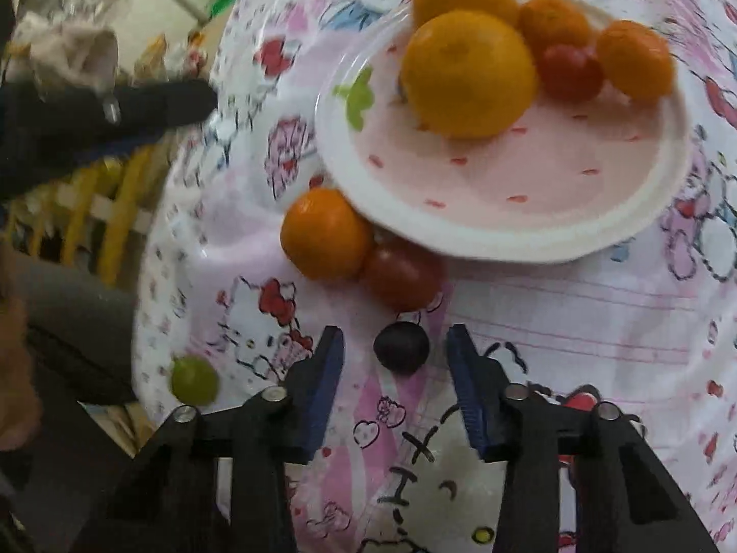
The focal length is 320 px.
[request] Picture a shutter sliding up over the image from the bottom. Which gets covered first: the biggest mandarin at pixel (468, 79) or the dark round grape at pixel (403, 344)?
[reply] the dark round grape
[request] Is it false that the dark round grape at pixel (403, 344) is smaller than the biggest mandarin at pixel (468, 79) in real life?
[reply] no
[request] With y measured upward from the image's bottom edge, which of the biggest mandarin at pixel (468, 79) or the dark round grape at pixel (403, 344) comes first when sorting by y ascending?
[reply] the dark round grape
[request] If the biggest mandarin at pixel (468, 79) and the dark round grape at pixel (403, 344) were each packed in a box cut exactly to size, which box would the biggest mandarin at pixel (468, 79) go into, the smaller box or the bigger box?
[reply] the bigger box
